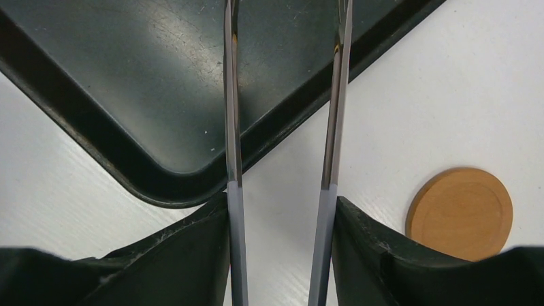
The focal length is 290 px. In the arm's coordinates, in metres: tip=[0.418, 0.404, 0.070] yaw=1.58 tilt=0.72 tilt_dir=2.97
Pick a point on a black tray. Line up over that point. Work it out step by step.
Black tray: at (113, 61)
Where the gripper would land: (270, 176)
Gap right in the picture ≈ -0.093 m
Gap up in the picture ≈ 0.072 m
Picture right, in the arm's axes = (cos(yaw), sin(yaw)) = (cos(1.58), sin(1.58)) = (-0.009, 1.000)
Picture up, in the arm's axes = (-sin(yaw), cos(yaw)) = (-1.000, -0.009)
Move = gap right * picture right + gap up * picture up = -0.093 * (-0.009, 1.000) + 0.072 * (-1.000, -0.009) = (-0.071, -0.094) m
Target = tip + move = (0.418, 0.404) + (-0.071, -0.094) = (0.347, 0.310) m
Length of the move = sqrt((-0.071)^2 + (-0.094)^2) = 0.118 m
Already lined up (within 0.02 m)? 0.118 >= 0.02, so no
